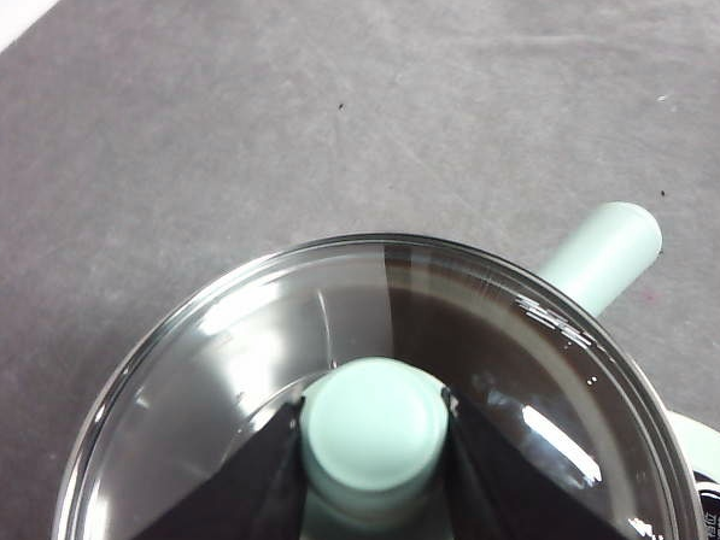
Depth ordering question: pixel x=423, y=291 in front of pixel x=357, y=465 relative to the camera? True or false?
false

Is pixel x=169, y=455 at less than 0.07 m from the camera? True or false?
false

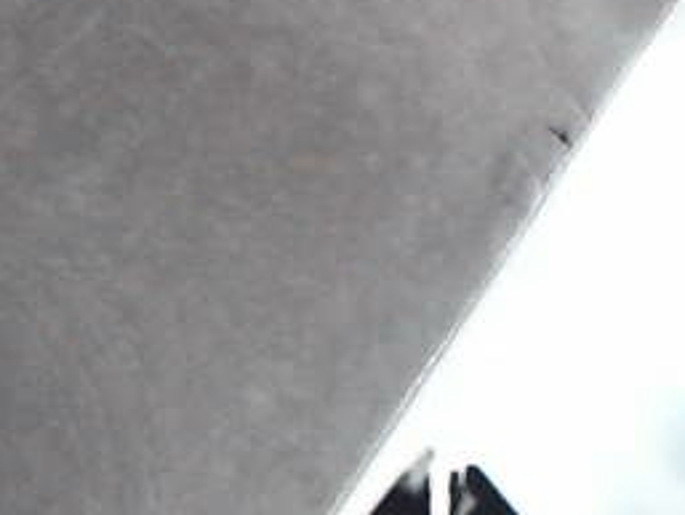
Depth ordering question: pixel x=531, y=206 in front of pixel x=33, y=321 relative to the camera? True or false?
false

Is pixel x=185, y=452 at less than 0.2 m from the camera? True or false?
false

